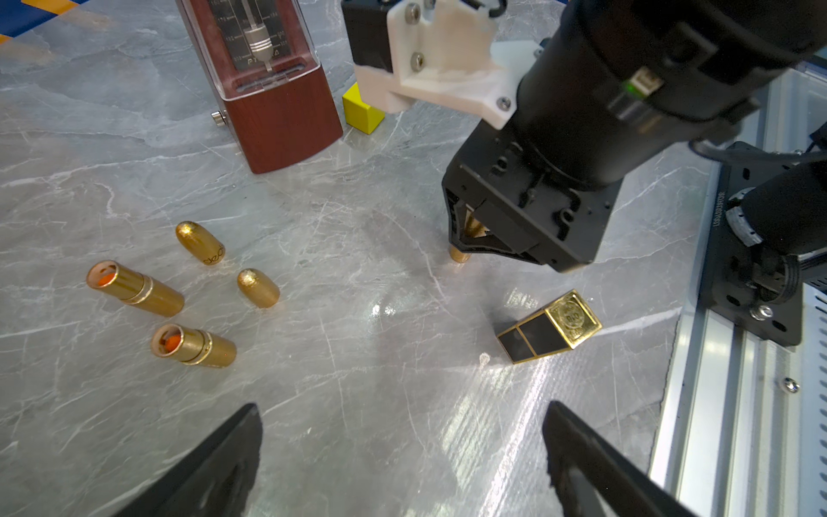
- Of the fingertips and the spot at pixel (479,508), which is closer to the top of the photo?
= The fingertips
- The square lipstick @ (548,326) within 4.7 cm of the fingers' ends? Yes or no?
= No
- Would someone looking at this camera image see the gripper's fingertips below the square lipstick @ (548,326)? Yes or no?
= Yes
